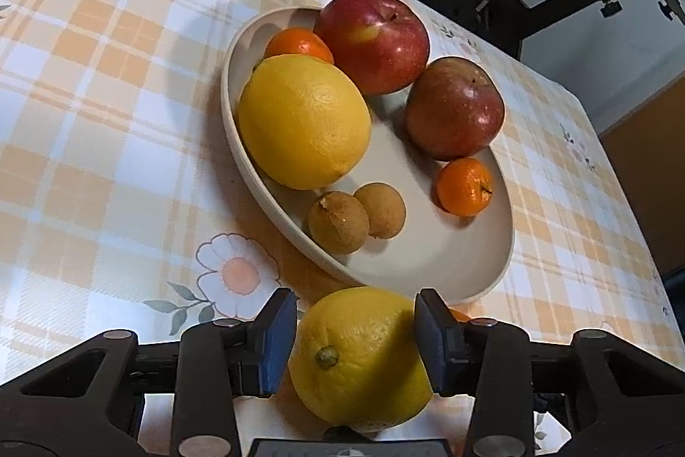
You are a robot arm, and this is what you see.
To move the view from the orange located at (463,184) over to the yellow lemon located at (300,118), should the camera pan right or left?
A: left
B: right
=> A
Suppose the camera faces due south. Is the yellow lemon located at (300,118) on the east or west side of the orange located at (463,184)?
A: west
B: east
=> B
